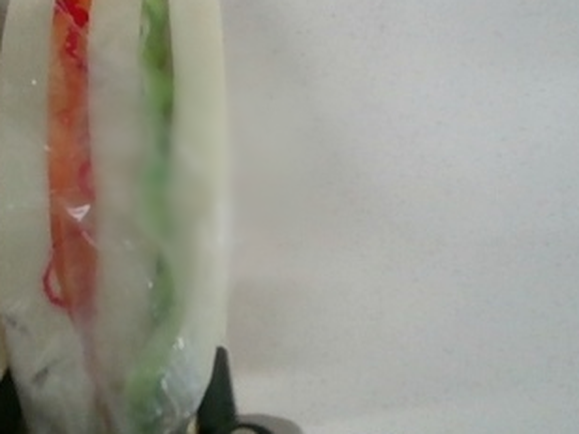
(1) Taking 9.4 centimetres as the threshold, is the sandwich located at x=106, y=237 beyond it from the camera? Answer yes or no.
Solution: Yes
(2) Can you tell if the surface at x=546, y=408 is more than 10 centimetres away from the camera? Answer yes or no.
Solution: Yes
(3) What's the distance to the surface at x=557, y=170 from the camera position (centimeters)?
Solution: The estimated depth of the surface at x=557, y=170 from the camera is 21.7 centimetres.
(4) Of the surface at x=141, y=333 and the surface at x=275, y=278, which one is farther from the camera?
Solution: For the surface at x=275, y=278 versus the surface at x=141, y=333, the deeper object is the surface at x=275, y=278.
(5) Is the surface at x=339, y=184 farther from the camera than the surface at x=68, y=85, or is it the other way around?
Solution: As for the surface at x=339, y=184 and the surface at x=68, y=85, the farther away is the surface at x=339, y=184.
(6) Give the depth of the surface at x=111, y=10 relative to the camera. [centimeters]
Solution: The surface at x=111, y=10 is at a depth of 14.3 centimetres.
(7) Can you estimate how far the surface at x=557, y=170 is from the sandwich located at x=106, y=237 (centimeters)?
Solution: Straight-line distance, the sandwich located at x=106, y=237 to the surface at x=557, y=170: 14.3 centimetres.
